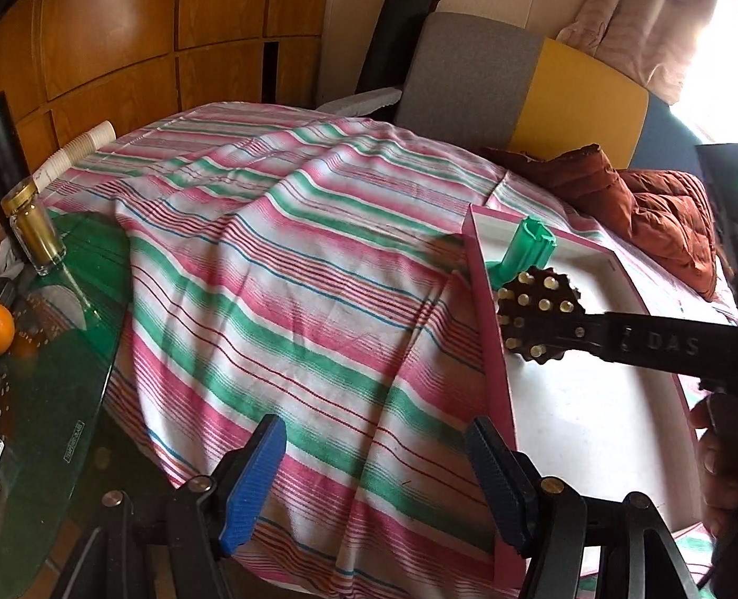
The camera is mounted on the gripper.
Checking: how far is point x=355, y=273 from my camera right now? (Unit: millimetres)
roughly 250 millimetres
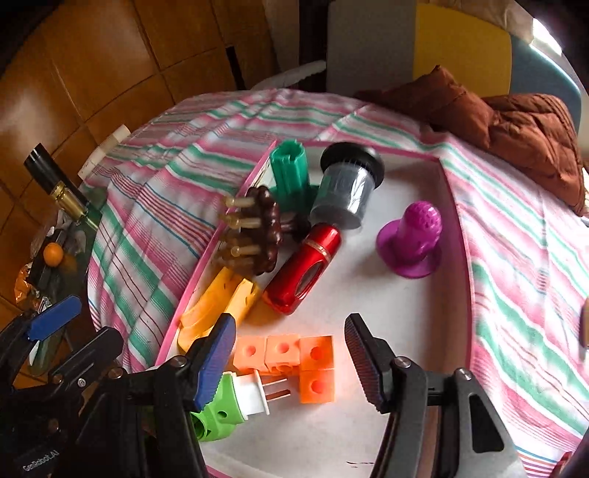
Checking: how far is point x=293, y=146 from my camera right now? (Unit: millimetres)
roughly 176 millimetres
